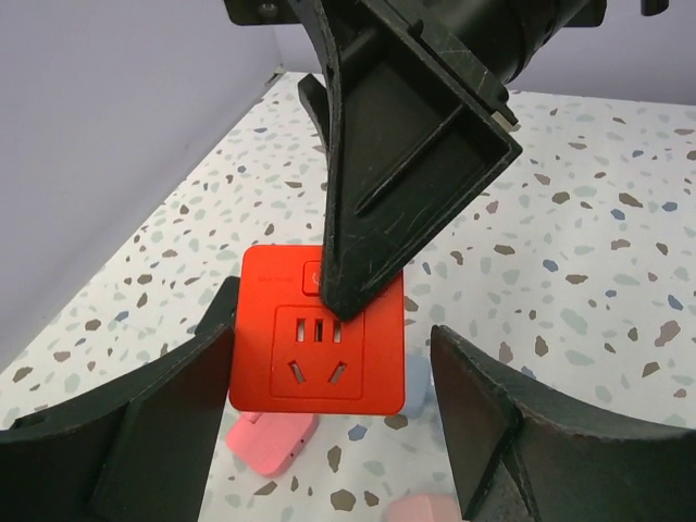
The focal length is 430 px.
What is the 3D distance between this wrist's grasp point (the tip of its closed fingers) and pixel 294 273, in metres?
0.025

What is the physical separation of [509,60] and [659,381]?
291 mm

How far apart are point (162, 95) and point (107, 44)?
9.1 centimetres

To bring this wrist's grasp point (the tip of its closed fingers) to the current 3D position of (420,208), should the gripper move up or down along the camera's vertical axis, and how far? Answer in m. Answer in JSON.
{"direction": "up", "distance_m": 0.043}

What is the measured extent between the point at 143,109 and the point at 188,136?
85 mm

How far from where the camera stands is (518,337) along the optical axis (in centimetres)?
36.9

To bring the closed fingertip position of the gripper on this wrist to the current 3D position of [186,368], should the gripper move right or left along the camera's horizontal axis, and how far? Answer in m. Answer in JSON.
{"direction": "left", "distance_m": 0.034}

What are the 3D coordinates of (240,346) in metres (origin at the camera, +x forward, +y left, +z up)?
(0.145, 0.039, -0.028)

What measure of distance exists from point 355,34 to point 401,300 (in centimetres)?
9.2

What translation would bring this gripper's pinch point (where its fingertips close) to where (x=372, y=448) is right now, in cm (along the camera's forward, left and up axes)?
(18.3, -2.2, -12.0)

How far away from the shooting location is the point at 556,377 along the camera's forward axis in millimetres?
342

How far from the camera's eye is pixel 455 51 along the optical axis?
13.8cm

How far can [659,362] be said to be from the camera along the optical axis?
33.6cm

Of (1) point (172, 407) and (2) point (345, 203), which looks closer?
(1) point (172, 407)

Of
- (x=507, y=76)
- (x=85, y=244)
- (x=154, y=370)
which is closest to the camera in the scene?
(x=154, y=370)

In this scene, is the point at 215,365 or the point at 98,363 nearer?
the point at 215,365

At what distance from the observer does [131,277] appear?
1.605 feet

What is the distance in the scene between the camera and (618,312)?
36.9cm

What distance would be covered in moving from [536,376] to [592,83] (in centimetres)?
45.1

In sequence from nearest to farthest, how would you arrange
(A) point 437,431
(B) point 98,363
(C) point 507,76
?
(C) point 507,76 → (A) point 437,431 → (B) point 98,363

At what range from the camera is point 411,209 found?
143mm

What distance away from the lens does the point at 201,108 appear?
2.092 feet

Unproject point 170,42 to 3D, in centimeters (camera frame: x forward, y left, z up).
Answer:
(56.2, 24.8, 29.7)

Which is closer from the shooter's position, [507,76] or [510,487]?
[510,487]

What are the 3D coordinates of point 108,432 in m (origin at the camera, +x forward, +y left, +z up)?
(0.071, 0.042, -0.029)

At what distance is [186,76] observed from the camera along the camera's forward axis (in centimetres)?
59.9

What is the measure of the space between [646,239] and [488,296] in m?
0.168
